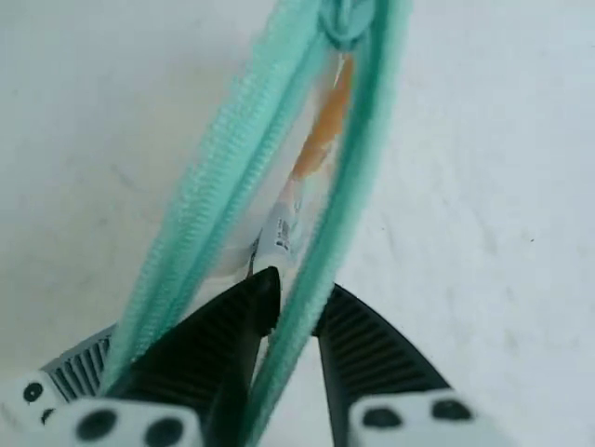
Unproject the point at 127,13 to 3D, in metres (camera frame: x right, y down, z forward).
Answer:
(-0.131, -0.154, 0.308)

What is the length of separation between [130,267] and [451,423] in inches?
10.59

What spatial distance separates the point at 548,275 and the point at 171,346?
0.880ft

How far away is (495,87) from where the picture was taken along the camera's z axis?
289 mm

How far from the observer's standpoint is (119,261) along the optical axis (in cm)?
29.8

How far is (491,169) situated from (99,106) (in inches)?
11.07

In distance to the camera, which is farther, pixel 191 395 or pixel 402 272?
pixel 402 272

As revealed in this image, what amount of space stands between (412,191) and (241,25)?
17.0 centimetres

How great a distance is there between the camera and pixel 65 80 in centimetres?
30.8

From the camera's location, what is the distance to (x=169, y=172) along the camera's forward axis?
11.79 inches

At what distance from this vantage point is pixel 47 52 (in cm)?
31.0

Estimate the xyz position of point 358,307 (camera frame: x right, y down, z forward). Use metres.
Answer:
(0.014, 0.023, 0.115)

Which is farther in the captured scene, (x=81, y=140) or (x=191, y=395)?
(x=81, y=140)

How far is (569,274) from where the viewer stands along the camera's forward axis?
282mm

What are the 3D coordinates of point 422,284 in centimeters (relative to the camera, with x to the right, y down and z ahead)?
(7.9, 4.1, 28.7)

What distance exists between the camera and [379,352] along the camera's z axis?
9.8 cm

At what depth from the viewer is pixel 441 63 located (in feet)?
0.957

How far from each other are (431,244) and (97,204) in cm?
23.7

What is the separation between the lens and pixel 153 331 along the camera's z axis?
0.117 metres

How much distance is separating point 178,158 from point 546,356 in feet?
0.946
